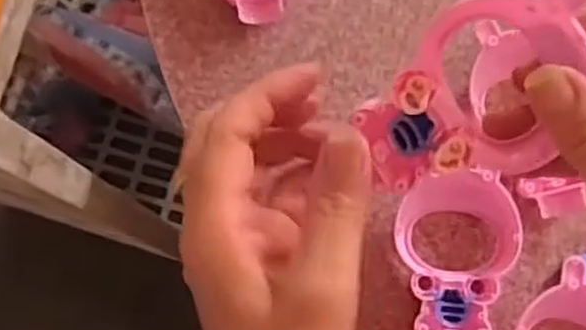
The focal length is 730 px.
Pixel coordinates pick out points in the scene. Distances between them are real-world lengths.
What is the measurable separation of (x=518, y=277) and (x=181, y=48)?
21.7 cm

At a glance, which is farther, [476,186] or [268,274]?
[476,186]

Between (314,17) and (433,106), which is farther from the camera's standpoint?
(314,17)

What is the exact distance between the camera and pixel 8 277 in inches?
45.55

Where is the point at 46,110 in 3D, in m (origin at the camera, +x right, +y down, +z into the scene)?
(-0.395, -0.086, 1.194)

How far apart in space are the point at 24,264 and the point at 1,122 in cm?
91.1

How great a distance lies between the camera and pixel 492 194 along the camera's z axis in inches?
13.89

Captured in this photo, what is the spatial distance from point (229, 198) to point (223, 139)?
0.070ft

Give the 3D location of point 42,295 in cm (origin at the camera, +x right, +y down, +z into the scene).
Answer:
(-40.9, 21.4, 119.5)

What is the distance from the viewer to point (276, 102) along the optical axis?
10.43 inches

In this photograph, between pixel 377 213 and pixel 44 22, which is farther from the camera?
pixel 44 22

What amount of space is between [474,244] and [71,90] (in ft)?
3.13

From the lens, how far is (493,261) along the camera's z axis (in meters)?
0.36

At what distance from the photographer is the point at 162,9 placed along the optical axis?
0.41m

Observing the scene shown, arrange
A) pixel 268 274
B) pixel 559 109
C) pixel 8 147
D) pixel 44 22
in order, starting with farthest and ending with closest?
pixel 44 22, pixel 8 147, pixel 268 274, pixel 559 109

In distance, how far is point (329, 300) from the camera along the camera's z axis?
241 millimetres

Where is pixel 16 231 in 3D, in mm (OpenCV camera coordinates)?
(-433, 105, 1154)

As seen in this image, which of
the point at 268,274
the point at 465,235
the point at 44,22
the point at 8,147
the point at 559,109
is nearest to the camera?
the point at 559,109

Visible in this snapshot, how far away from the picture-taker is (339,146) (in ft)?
0.77

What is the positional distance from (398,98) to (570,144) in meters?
0.06

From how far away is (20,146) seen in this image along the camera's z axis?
1.141 feet

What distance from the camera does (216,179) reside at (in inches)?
9.94

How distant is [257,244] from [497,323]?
17.0cm
